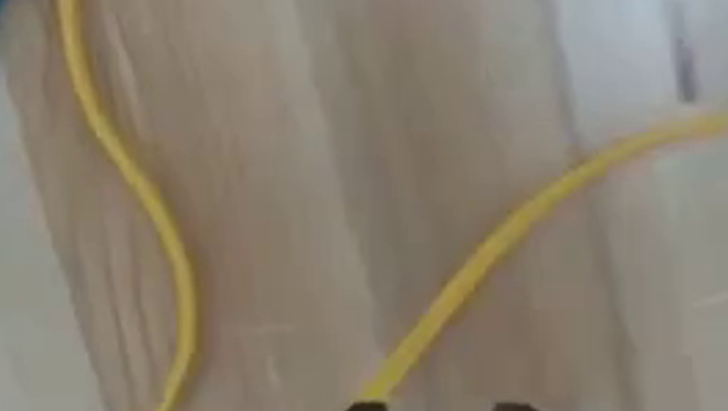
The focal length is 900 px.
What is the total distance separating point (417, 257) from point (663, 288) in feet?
0.117

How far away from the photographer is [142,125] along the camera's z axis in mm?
131

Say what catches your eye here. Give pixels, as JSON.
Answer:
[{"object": "yellow band", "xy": [577, 177]}, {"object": "caught strand", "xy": [409, 343]}]

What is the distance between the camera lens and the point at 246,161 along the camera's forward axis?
0.131 m

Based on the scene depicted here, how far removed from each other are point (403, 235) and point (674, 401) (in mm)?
47

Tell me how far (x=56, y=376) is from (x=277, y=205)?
44 mm

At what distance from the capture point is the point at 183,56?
130 millimetres

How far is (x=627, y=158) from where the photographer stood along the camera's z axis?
127mm

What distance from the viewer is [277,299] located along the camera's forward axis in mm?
133

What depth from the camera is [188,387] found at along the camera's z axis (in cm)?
13.5

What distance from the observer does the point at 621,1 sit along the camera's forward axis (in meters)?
0.125

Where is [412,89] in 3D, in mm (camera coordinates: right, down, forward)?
(7, -16, 128)

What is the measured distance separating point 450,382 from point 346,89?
4.5 centimetres

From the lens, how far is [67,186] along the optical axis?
0.436 ft

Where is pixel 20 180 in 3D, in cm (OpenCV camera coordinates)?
(-5.1, -0.4, 13.3)
